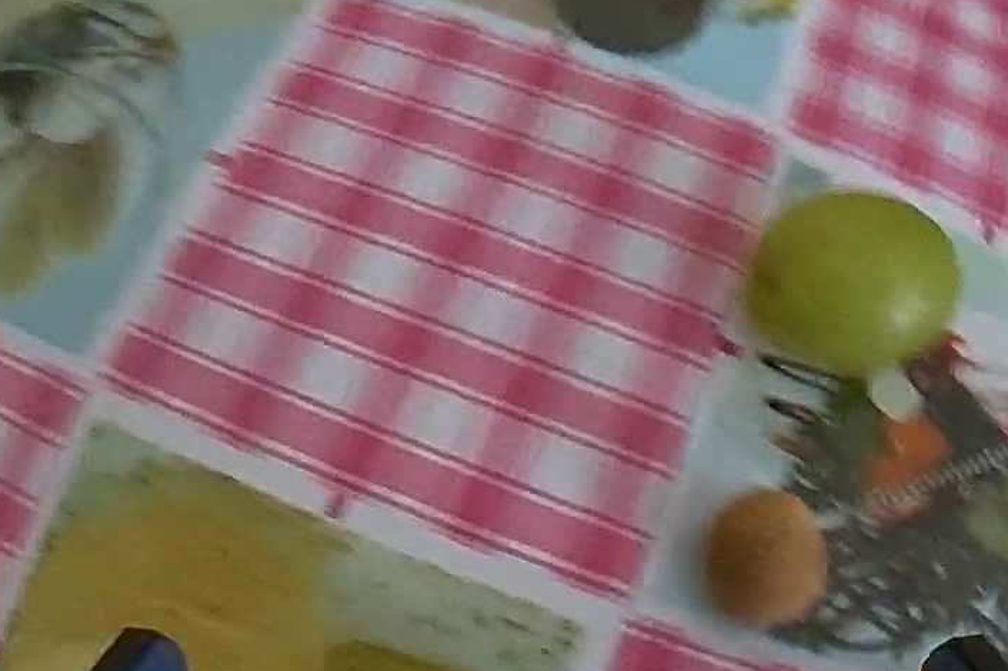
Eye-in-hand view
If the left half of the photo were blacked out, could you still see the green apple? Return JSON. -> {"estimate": "yes"}
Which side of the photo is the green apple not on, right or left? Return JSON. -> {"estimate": "left"}
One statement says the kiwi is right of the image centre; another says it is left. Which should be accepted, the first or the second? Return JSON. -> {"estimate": "the first"}
